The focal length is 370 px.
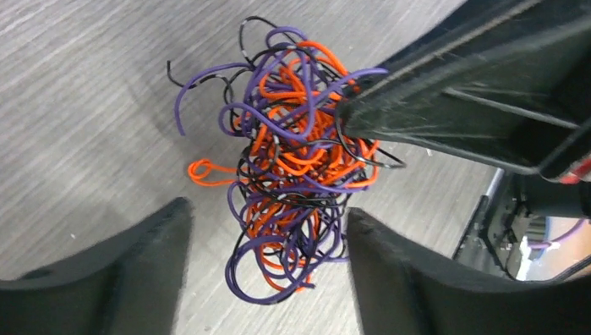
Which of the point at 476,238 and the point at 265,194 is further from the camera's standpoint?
the point at 476,238

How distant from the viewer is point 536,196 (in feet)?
1.332

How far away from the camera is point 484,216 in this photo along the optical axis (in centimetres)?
38.8

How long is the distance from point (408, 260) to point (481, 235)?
1.120 ft

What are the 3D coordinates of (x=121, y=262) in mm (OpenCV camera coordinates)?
(-40, 22, 80)

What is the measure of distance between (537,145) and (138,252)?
0.476 feet

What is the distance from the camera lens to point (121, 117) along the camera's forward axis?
0.171 m

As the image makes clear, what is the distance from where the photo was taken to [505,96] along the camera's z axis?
0.430 ft

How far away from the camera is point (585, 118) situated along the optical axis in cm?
12.9

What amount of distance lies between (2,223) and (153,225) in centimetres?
8.3

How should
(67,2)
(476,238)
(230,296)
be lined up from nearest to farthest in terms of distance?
(67,2), (230,296), (476,238)

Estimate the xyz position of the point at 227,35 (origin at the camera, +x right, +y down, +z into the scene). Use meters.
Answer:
(-0.039, -0.076, 0.208)

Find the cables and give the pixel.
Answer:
(292, 153)

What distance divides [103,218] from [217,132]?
0.074m

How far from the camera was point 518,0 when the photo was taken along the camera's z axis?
0.118m

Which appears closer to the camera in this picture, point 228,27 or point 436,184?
point 228,27

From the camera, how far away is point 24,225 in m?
0.145

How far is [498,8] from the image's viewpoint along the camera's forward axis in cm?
12.0
